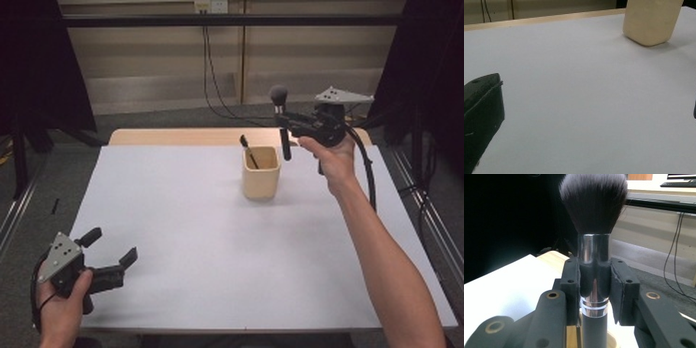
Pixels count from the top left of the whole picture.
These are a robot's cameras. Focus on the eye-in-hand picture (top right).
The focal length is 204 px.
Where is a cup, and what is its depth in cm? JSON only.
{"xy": [652, 12], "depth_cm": 35.5}
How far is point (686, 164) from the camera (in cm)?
18.9
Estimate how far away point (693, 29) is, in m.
0.507
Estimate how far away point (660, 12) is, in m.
0.353
